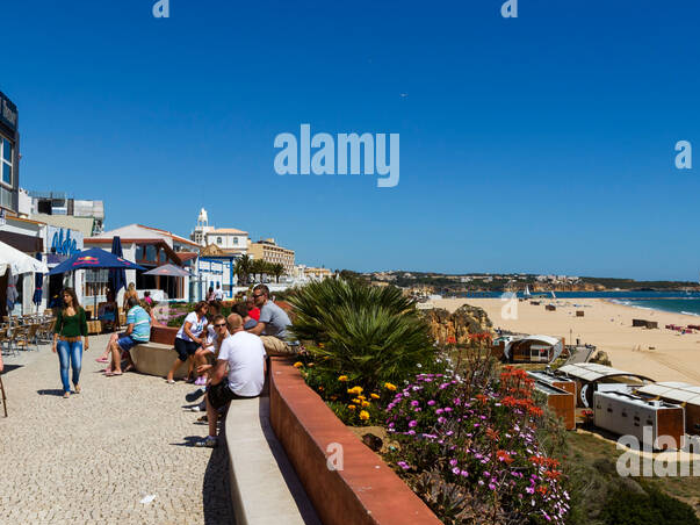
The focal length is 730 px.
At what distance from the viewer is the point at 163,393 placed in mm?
11256

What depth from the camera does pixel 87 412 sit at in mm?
9700

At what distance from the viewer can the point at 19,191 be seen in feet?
88.9

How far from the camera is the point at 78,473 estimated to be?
271 inches

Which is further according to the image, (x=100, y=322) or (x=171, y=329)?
(x=100, y=322)

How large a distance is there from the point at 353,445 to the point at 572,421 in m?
16.2

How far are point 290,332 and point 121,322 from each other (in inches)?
281

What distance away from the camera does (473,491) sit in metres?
4.88

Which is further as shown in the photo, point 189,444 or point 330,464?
point 189,444

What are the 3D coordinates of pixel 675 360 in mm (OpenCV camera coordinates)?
(17523, 5215, 40017)

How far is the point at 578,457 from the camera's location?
12598 mm

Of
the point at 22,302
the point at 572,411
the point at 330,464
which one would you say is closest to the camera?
the point at 330,464

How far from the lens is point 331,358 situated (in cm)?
717

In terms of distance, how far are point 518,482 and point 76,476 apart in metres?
4.03

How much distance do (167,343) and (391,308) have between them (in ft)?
21.6

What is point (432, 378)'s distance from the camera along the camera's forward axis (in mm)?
6298

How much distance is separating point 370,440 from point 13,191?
2439 cm

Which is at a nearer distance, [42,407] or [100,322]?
[42,407]

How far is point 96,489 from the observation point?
640cm

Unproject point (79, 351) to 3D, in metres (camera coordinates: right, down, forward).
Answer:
(-4.04, 1.31, 10.85)

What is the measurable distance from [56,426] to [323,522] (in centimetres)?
561

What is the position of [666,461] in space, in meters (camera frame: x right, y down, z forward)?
(7.01, 4.38, 16.60)

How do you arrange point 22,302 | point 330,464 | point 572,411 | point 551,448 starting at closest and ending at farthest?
point 330,464, point 551,448, point 572,411, point 22,302
